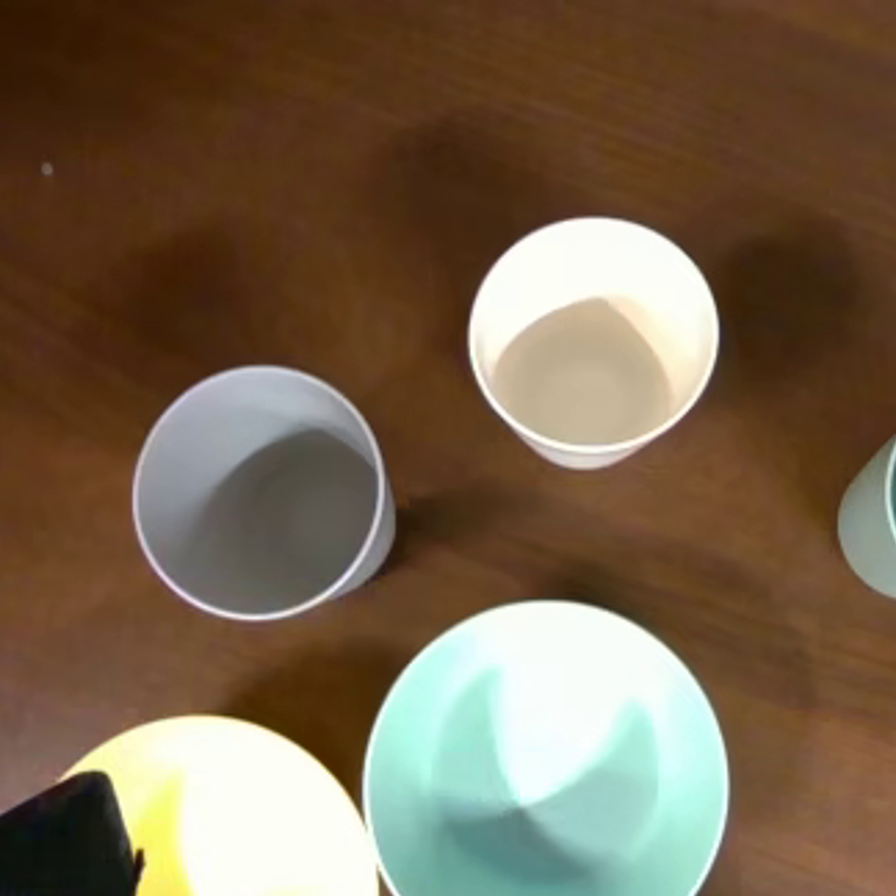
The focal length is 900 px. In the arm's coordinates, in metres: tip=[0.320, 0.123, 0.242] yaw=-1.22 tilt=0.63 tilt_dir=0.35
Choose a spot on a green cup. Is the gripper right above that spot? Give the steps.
Green cup: at (548, 772)
Spot straight below the gripper: (560, 705)
Offset right in the image ≈ -0.004 m
Offset up in the image ≈ -0.025 m
Image right, in the arm's axes = (cos(yaw), sin(yaw)) = (cos(-1.22), sin(-1.22)) = (0.344, -0.939)
Image up, in the arm's axes = (-sin(yaw), cos(yaw)) = (0.939, 0.344)
Move = offset right × image right + offset up × image up = -0.004 × (0.344, -0.939) + (-0.025) × (0.939, 0.344) = (-0.025, -0.005) m
New position = tip + move = (0.320, 0.123) + (-0.025, -0.005) = (0.295, 0.118) m
Distance to move = √((-0.025)² + (-0.005)²) = 0.025 m
Lined up (within 0.02 m)? 0.025 ≥ 0.02, so no
